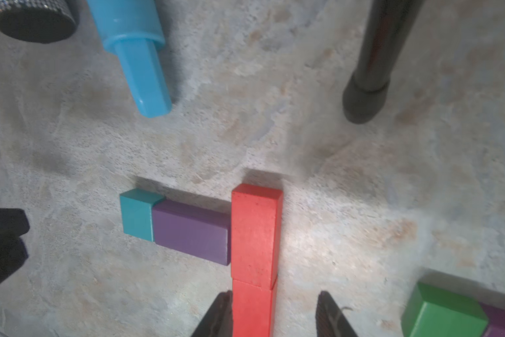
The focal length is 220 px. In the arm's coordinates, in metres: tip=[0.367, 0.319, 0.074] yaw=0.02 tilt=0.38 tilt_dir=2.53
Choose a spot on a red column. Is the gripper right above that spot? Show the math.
Red column: at (255, 236)
Spot straight below the gripper: (301, 232)
Error right in the image ≈ -0.026 m
Error up in the image ≈ 0.003 m
Image right, in the arm's axes = (cos(yaw), sin(yaw)) = (cos(0.02), sin(0.02)) = (1.000, 0.020)
Image up, in the arm's axes = (-sin(yaw), cos(yaw)) = (-0.020, 1.000)
Move = error right × image right + error up × image up = -0.026 × (1.000, 0.020) + 0.003 × (-0.020, 1.000) = (-0.026, 0.002) m
Goal = tip + move = (0.367, 0.319) + (-0.026, 0.002) = (0.341, 0.321) m
Distance to move = √((-0.026)² + 0.002²) = 0.026 m
Lined up (within 0.02 m)? 0.026 ≥ 0.02, so no
